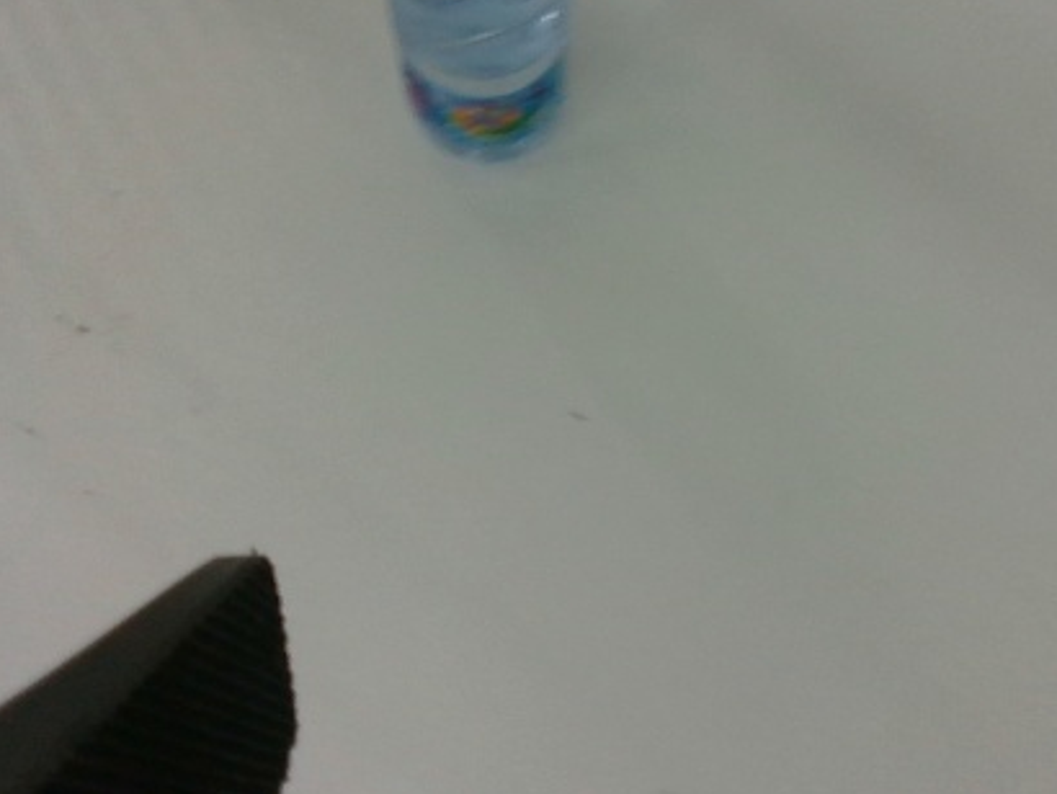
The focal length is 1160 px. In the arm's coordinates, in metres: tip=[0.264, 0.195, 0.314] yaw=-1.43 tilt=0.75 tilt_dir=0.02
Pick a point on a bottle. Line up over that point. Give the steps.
Bottle: pixel (478, 24)
Spot straight below the gripper: (569, 783)
Gap right in the picture ≈ -0.042 m
Gap up in the picture ≈ 0.240 m
Picture right, in the arm's axes = (cos(yaw), sin(yaw)) = (cos(-1.43), sin(-1.43)) = (0.140, -0.990)
Picture up, in the arm's axes = (-sin(yaw), cos(yaw)) = (0.990, 0.140)
Move = gap right × picture right + gap up × picture up = -0.042 × (0.140, -0.990) + 0.240 × (0.990, 0.140) = (0.232, 0.075) m
Goal = tip + move = (0.264, 0.195) + (0.232, 0.075) = (0.496, 0.270) m
Distance to move = √(0.232² + 0.075²) = 0.244 m
Lined up to begin with (within 0.02 m)? 0.244 ≥ 0.02, so no
